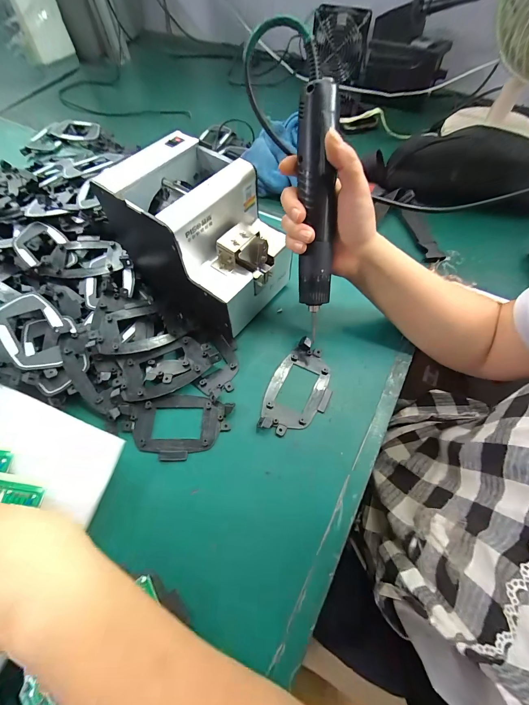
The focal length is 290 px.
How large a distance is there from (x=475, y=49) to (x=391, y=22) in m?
0.187

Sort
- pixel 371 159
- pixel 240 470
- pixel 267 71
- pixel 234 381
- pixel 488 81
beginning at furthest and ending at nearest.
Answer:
pixel 267 71 → pixel 488 81 → pixel 371 159 → pixel 234 381 → pixel 240 470

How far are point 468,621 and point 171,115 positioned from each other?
0.940m

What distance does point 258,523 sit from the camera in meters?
0.280

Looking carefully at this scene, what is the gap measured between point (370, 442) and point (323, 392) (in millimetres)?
73

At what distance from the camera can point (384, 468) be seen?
15.34 inches

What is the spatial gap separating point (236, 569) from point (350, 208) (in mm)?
349

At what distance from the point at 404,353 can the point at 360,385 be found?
0.076 meters

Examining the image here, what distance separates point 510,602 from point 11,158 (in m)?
0.944

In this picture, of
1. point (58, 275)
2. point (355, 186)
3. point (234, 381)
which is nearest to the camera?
point (355, 186)

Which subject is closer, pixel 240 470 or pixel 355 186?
pixel 355 186

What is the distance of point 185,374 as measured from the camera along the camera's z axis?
0.341 meters

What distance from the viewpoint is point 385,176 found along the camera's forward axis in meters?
0.506

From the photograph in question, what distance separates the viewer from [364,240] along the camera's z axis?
291 mm

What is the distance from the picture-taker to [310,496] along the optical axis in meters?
0.289

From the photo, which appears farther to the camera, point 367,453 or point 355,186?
point 367,453

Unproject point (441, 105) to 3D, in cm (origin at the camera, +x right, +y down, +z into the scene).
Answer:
(38.7, -54.0, 63.1)

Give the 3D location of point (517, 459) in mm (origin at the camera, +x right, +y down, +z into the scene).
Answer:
(206, 87, 236)

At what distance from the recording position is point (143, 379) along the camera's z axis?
33.3 centimetres

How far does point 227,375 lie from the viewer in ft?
1.144

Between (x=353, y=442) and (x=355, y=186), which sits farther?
(x=353, y=442)

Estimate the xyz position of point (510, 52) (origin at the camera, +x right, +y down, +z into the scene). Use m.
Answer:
(0.383, -0.468, 0.451)

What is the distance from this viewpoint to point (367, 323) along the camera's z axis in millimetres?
390
